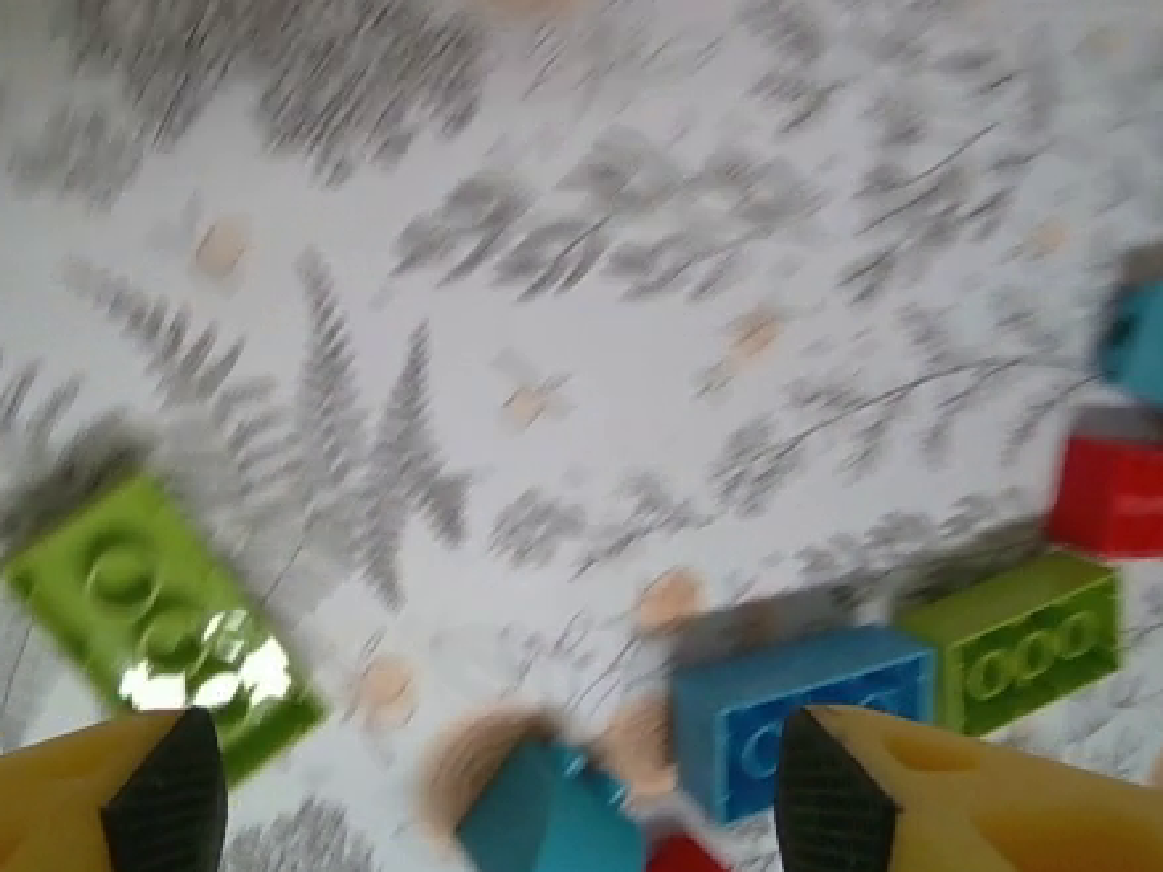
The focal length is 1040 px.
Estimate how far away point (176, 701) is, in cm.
19.7
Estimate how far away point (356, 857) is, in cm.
23.1
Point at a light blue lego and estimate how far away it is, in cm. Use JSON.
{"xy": [552, 841], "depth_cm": 21.9}
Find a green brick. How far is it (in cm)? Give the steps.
Location: (144, 608)
Endpoints: (101, 691), (237, 582)
Size in the image = √((237 − 101)² + (691 − 582)²) = 174 px
Physical size ≈ 3.2 cm
Depth = focal length × physical size ÷ size in the image = 1040 × 3.2 ÷ 174 = 19.1 cm
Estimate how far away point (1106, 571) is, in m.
0.282
